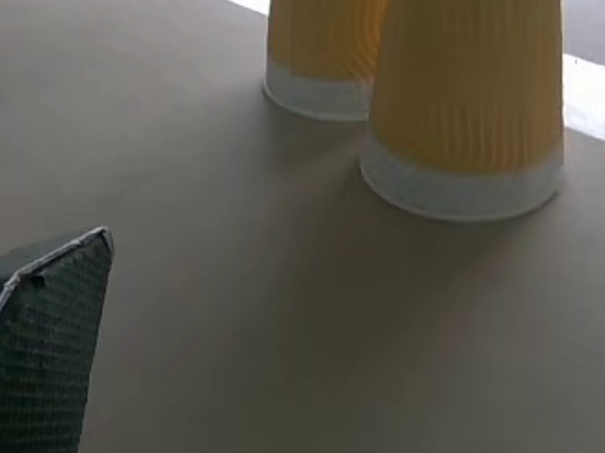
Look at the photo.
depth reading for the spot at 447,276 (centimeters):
23
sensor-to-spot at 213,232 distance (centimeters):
25
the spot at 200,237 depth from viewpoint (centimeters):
25
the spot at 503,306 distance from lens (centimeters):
22
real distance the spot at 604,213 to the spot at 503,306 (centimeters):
6
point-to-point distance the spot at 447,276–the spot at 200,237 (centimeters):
8
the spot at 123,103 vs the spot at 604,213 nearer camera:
spot at 604,213
